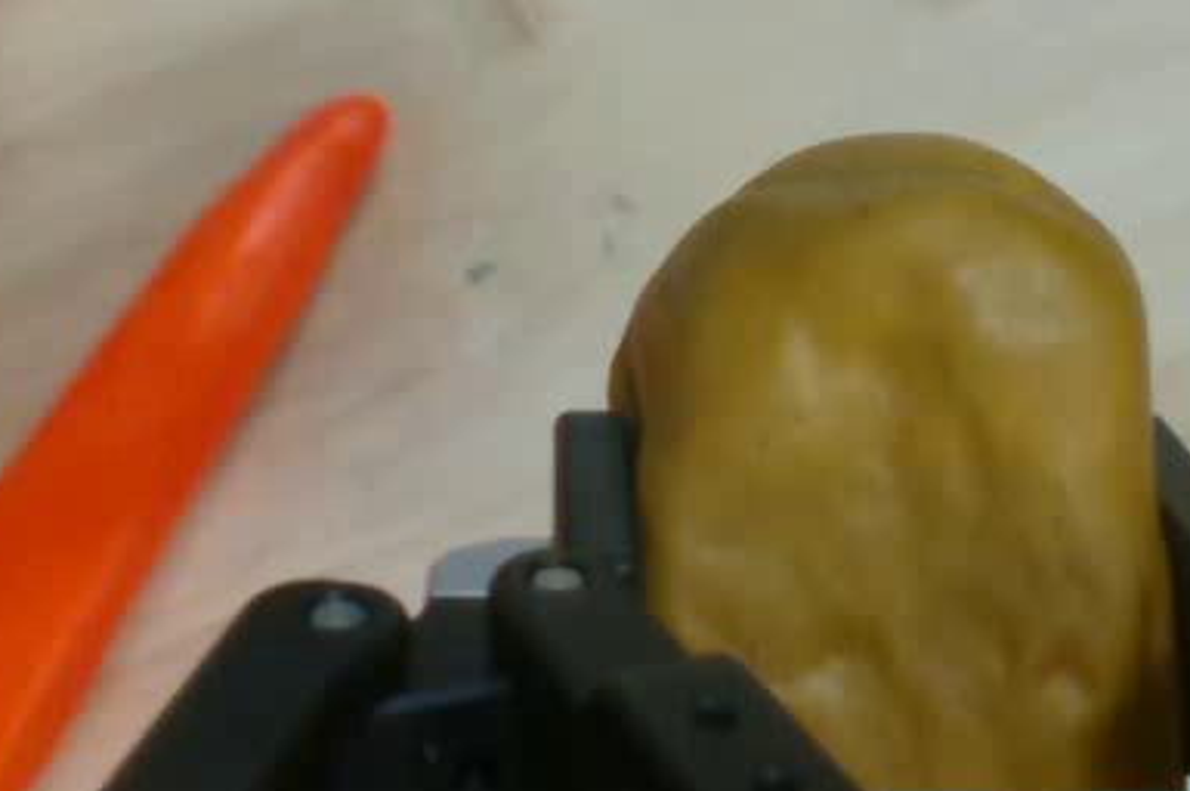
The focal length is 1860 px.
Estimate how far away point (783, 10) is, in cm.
33.6
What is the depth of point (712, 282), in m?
0.16
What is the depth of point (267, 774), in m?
0.11
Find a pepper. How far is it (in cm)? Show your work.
Location: (879, 378)
Endpoints: (641, 498), (1152, 450)
Size in pixels = √((1152 − 641)² + (498 − 450)²) = 513 px
Physical size ≈ 4.1 cm
Depth = focal length × physical size ÷ size in pixels = 1860 × 4.1 ÷ 513 = 14.9 cm
